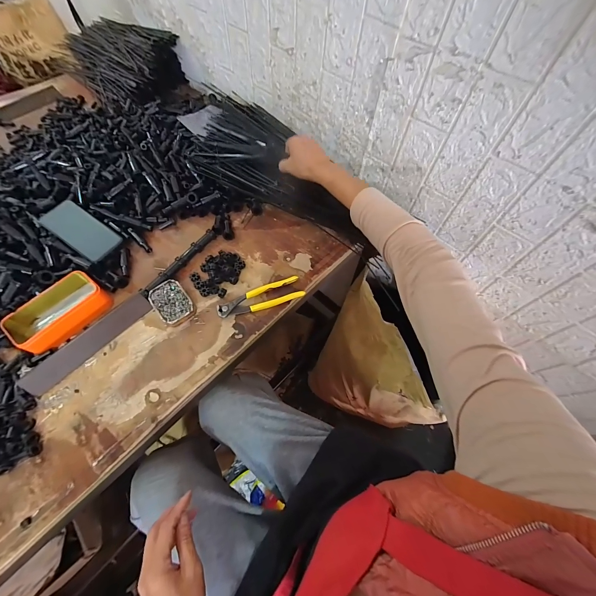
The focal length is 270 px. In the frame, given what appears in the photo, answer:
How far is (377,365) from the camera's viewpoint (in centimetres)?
64.5

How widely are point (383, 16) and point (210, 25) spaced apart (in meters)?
0.489

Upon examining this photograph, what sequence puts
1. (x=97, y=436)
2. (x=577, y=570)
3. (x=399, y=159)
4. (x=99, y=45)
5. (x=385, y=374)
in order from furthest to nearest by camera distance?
(x=99, y=45) → (x=385, y=374) → (x=399, y=159) → (x=97, y=436) → (x=577, y=570)

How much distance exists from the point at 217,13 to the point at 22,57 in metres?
1.307

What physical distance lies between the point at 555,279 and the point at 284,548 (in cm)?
64.5

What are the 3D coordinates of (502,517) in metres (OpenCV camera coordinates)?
(0.134, 0.144, 0.178)

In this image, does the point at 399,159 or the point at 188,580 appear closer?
the point at 188,580

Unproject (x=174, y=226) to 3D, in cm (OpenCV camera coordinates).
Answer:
(-28.1, -16.4, 61.8)

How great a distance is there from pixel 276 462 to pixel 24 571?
2.471 ft

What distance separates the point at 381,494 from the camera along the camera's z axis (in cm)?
27.0

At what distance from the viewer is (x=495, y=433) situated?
20.6cm

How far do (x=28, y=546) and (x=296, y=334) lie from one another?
3.120ft

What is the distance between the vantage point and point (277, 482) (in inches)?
19.37

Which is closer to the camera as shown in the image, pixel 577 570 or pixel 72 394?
pixel 577 570

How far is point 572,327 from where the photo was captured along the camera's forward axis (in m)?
0.524

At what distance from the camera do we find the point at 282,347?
120.2 cm

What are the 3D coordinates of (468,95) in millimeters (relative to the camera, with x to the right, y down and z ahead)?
(261, -310, 416)

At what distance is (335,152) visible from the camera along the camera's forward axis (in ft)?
2.166

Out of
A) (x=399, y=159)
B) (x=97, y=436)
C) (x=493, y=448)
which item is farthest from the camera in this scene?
(x=399, y=159)

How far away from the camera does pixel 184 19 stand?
72.4 centimetres

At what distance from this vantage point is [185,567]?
0.329 meters

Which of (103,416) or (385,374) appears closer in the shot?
(103,416)

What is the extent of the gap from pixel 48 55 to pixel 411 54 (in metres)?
1.762
